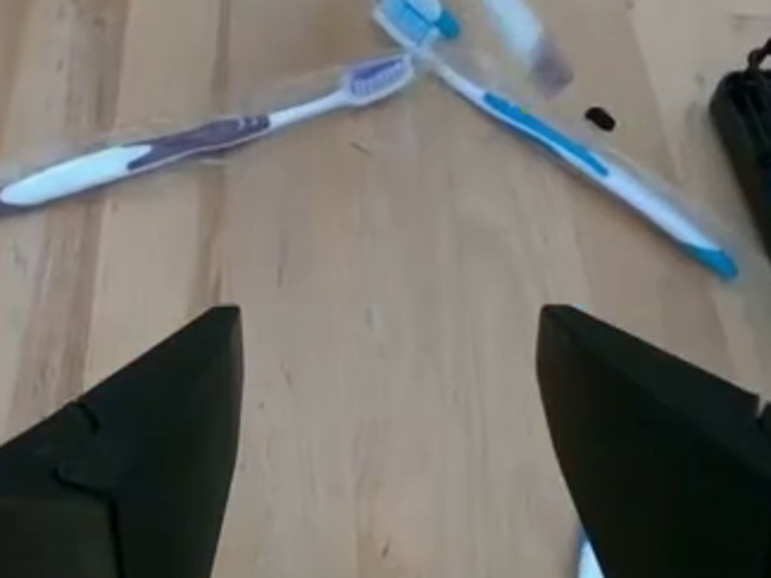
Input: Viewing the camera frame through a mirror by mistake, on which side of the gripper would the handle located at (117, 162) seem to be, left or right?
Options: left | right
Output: right
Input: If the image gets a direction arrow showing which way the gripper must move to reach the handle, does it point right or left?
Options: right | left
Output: left
